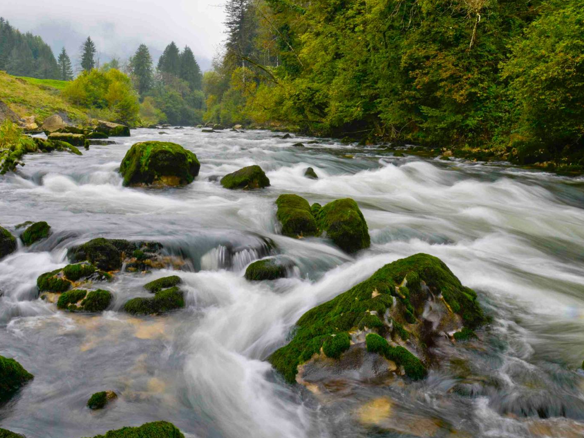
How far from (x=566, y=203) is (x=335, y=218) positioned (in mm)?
7712

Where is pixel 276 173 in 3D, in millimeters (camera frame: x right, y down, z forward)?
(-545, -1600, 14775)

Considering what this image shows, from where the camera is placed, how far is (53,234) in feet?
23.4

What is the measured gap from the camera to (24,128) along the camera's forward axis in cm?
3447

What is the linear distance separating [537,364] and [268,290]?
332 cm

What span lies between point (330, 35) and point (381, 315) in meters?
23.5

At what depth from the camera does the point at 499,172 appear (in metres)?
15.0

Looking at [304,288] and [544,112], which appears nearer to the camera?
[304,288]

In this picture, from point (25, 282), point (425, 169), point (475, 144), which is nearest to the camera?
point (25, 282)

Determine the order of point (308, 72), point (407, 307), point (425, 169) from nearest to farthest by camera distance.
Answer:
point (407, 307)
point (425, 169)
point (308, 72)

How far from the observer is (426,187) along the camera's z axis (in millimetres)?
13758

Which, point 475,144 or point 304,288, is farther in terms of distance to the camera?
point 475,144

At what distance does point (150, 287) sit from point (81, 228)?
2895 millimetres

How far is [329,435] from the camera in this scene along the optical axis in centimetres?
330

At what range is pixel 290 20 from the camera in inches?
1139

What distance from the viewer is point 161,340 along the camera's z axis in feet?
15.3

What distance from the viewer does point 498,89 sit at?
16848 millimetres

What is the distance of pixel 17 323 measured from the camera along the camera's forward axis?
4.80 meters

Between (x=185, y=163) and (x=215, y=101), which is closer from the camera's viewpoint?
(x=185, y=163)

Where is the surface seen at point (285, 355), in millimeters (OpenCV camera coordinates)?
(-63, 1368, 4239)

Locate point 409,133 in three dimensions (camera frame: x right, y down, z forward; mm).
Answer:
(6173, -4481, 22400)

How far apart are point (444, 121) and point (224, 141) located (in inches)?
518

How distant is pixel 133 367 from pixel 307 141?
2302cm
